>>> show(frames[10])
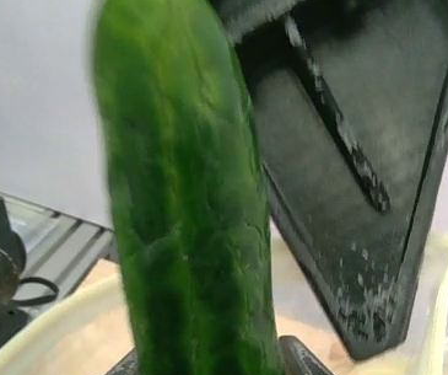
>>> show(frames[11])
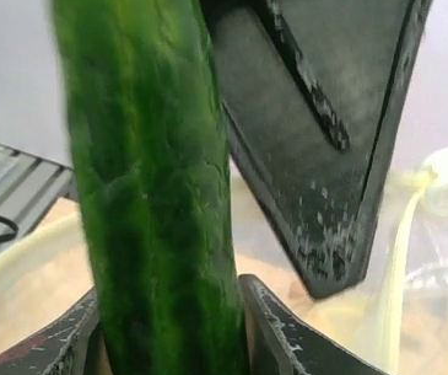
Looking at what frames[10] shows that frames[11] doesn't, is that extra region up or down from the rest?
Up
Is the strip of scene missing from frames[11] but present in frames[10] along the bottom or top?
Top
